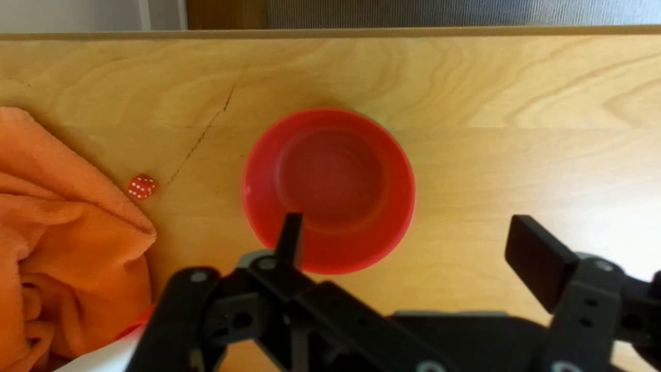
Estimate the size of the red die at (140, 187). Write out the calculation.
Real size ≈ 2.3 cm
Endpoints: (133, 199), (149, 175)
Size in the image = √((149 - 133)² + (199 - 175)²) = 29 px
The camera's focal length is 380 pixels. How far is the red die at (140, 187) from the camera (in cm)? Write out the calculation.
Depth = focal length × real size / size in the image = 380 × 2.3 / 29 = 30.1 cm
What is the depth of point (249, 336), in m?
0.12
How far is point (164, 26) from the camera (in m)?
0.98
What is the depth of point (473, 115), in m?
0.29
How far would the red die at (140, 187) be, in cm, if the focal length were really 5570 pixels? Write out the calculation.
Depth = focal length × real size / size in the image = 5570 × 2.3 / 29 = 441.8 cm
